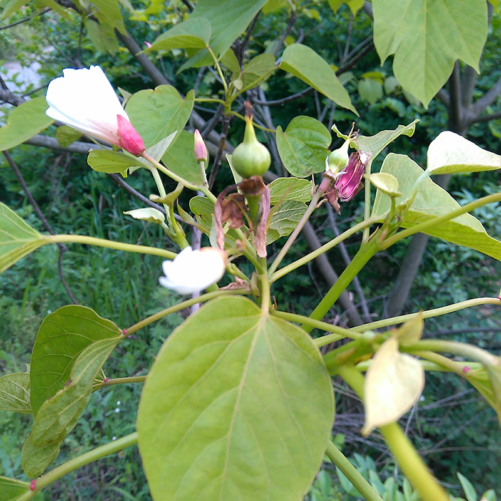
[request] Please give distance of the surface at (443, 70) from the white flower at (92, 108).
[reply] 252 millimetres.
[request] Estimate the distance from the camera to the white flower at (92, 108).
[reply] 256 millimetres.
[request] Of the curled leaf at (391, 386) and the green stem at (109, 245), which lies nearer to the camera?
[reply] The curled leaf.
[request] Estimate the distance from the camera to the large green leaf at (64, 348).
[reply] 270 millimetres.
